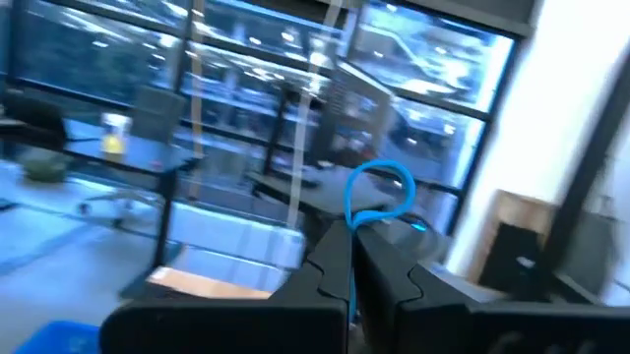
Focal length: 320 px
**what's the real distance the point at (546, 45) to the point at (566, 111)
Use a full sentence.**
distance from the point at (546, 45) to the point at (566, 111) is roughly 59 centimetres

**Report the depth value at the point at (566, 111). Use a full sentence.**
The point at (566, 111) is at a depth of 242 centimetres.

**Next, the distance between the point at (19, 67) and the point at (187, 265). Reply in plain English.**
Straight-line distance, the point at (19, 67) to the point at (187, 265): 204 centimetres.

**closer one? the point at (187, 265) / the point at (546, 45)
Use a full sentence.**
Between the point at (546, 45) and the point at (187, 265), the nearer to the camera turns out to be the point at (187, 265).

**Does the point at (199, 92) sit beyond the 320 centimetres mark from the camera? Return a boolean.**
False

